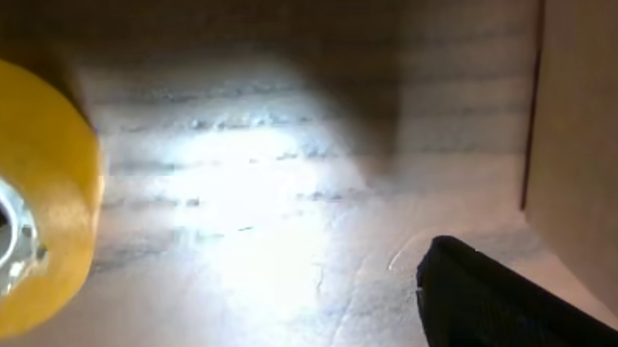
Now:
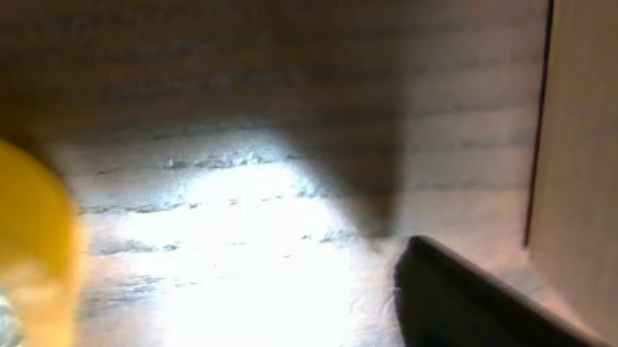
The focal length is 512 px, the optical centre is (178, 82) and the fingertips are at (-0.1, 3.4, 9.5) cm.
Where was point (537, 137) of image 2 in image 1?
[532, 105]
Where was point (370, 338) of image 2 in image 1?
[378, 293]
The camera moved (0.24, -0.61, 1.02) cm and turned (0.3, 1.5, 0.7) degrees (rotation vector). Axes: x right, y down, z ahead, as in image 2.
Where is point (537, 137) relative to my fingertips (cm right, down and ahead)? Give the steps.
In image 1: (532, 105)
Lens distortion: small
With the camera's turn undone = (532, 105) rotated by (-0.3, -1.5, -0.7) degrees = (513, 103)
Parallax in y = 103 - 137 = -34 px
Pixels from centre = 103 - 82 = 21 px
Depth = (focal length * move down - pixels from centre * move ahead) / parallax = (512 * (-0.61) - 21 * 1.02) / (-34) = (-312.32 - 21.42) / (-34) = -333.74 / (-34) = 9.8 cm
Right of the camera = (x - centre x) * depth / focal length = (537 - 178) * 9.8 / 512 = 6.9 cm
Down from the camera = (y - centre y) * depth / focal length = (137 - 82) * 9.8 / 512 = 1.1 cm
Offset = (right, down, depth) - fingertips = (6.9, 1.1, 9.8) - (-0.1, 3.4, 9.5) = (7.0, -2.3, 0.3) cm
If I closed now, would that point be between the fingertips? no
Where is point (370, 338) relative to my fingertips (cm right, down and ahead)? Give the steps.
In image 1: (378, 293)
Lens distortion: small
With the camera's turn undone = (378, 293) rotated by (-0.3, -1.5, -0.7) degrees = (366, 292)
Parallax in y = 292 - 338 = -46 px
Pixels from centre = 292 - 82 = 210 px
Depth = (focal length * move down - pixels from centre * move ahead) / parallax = (512 * (-0.61) - 210 * 1.02) / (-46) = (-312.32 - 214.2) / (-46) = -526.52 / (-46) = 11.4 cm
Right of the camera = (x - centre x) * depth / focal length = (370 - 178) * 11.4 / 512 = 4.3 cm
Down from the camera = (y - centre y) * depth / focal length = (338 - 82) * 11.4 / 512 = 5.7 cm
Offset = (right, down, depth) - fingertips = (4.3, 5.7, 11.4) - (-0.1, 3.4, 9.5) = (4.4, 2.3, 1.9) cm
If I closed now, would that point be between the fingertips? no
